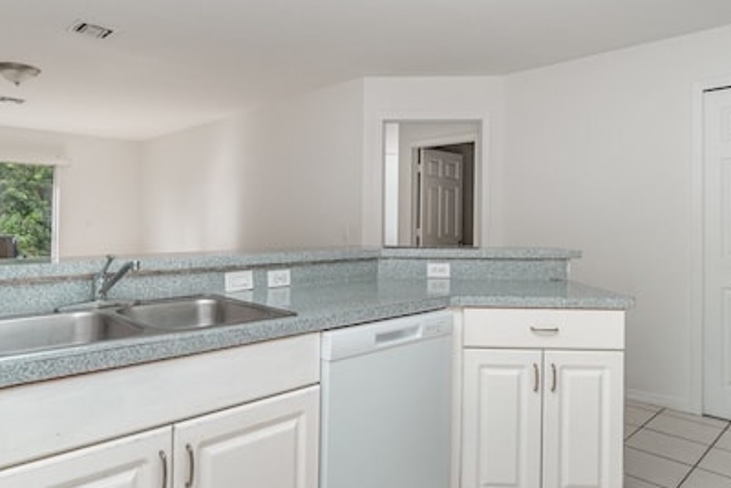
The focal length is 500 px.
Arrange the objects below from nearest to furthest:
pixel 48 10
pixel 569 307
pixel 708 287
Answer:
pixel 569 307 < pixel 48 10 < pixel 708 287

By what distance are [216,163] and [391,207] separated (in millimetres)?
2430

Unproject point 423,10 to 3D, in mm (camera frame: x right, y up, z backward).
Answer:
(309, 1291, -2723)

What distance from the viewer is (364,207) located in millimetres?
4057

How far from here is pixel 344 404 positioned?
1.50 metres

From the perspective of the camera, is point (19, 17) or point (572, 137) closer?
point (19, 17)

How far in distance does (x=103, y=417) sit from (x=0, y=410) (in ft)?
0.63

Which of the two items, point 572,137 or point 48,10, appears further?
point 572,137

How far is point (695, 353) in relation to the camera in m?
3.22

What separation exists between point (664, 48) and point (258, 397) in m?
3.37

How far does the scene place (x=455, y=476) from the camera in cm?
190

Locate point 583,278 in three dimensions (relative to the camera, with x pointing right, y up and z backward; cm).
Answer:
(153, -23, -366)

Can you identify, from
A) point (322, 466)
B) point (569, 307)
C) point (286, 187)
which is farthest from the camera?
point (286, 187)

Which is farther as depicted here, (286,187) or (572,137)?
(286,187)

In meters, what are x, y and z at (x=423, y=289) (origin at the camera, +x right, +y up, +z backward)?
(0.23, -0.18, -2.05)

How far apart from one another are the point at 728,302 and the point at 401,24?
2.55m

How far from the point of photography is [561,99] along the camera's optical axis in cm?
373

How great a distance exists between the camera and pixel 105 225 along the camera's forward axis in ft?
22.6

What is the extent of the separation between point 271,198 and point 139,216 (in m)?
3.23

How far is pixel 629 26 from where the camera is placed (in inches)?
120

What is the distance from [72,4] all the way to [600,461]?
326 cm

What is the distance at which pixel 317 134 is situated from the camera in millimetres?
4454

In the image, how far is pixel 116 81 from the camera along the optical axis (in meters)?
3.97
